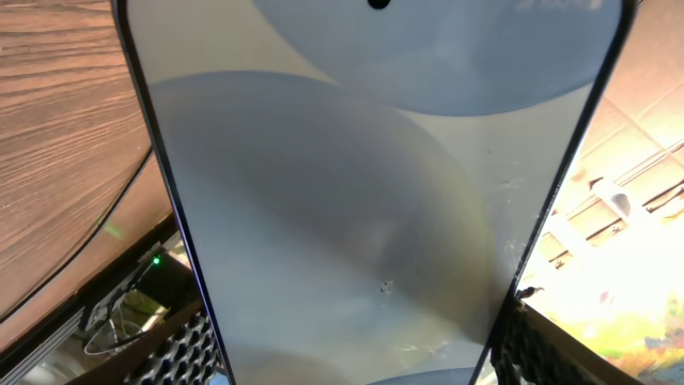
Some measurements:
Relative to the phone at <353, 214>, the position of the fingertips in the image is lower.
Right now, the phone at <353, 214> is 38 millimeters from the gripper tips.
